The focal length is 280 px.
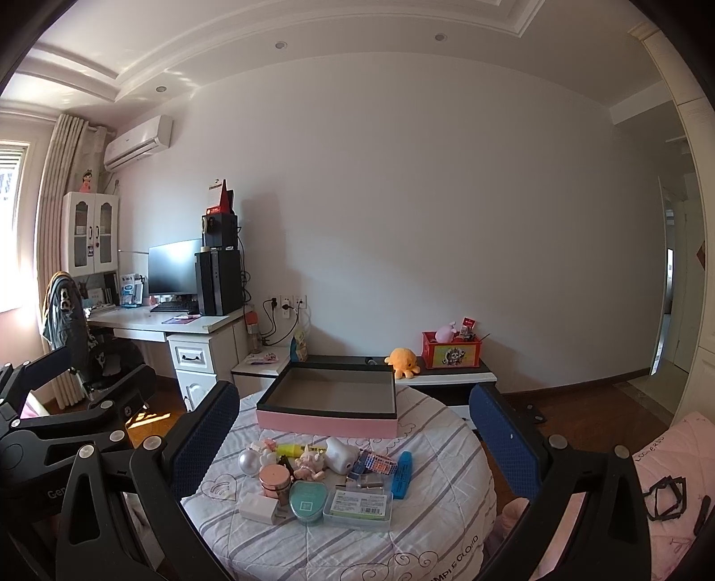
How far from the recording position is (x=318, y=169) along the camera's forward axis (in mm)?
1588

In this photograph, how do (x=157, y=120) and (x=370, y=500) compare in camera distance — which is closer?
(x=370, y=500)

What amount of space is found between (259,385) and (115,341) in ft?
3.94

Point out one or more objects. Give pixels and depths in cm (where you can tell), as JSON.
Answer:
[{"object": "teal case", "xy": [308, 500], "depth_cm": 30.8}, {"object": "clear flat box", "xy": [360, 502]}, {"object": "blue highlighter", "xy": [402, 474], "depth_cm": 37.3}, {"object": "striped cloth", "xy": [438, 527], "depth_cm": 26.8}, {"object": "rose-gold jar", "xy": [274, 479], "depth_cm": 32.4}, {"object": "low cabinet", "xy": [447, 378], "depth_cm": 140.2}]

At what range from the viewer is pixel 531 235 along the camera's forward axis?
1.54 metres

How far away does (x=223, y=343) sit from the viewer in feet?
4.51

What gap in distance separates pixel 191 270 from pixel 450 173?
1.79m

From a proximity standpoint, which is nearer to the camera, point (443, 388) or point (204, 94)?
point (443, 388)

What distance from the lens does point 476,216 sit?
1561 millimetres

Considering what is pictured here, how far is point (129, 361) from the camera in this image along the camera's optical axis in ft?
4.81

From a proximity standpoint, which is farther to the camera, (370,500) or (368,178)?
(368,178)

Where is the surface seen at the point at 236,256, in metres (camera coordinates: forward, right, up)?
(1.579, -0.713, 0.307)

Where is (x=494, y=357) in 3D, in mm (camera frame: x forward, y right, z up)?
(1700, 980, -353)

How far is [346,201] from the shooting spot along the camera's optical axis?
5.288 feet

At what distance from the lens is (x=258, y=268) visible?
5.644ft

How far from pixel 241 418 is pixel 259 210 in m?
1.46

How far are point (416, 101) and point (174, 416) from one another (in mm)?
2762

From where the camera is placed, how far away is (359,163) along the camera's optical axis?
5.135 ft
